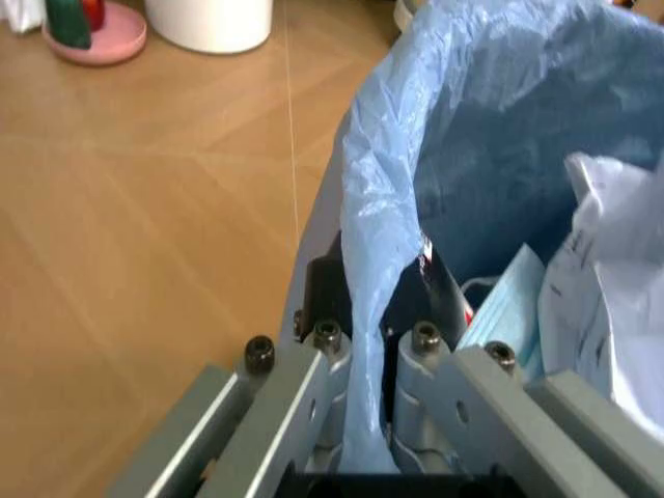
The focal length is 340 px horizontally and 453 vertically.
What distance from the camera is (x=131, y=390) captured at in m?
0.443

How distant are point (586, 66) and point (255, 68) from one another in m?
0.876

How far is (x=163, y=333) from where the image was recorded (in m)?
0.491

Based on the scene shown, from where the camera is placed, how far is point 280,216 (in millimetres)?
648

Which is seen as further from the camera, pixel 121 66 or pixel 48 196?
pixel 121 66

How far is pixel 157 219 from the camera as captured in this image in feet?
1.942

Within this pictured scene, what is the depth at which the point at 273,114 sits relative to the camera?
31.95 inches

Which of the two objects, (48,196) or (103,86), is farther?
(103,86)

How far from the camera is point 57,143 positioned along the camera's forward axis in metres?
0.644

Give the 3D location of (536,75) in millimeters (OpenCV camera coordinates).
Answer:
(86, -54, 139)

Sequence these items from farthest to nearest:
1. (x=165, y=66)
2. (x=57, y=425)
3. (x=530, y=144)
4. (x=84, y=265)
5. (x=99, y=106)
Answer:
(x=165, y=66) > (x=99, y=106) > (x=84, y=265) > (x=57, y=425) > (x=530, y=144)

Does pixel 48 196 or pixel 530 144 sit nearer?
pixel 530 144

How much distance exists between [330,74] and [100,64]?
572mm

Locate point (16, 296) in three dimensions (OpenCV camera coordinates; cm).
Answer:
(-45.3, 5.1, 48.2)

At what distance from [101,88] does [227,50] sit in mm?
311

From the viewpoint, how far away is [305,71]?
0.947 m

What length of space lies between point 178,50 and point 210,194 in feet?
1.413

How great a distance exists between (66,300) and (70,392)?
0.114 m

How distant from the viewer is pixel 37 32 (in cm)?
81.3

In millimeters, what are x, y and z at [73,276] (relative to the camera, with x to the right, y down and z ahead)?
(-392, 31, 510)

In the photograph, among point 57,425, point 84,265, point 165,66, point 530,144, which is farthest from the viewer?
point 165,66

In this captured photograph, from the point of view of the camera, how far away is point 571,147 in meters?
0.164

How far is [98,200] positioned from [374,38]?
92.1cm
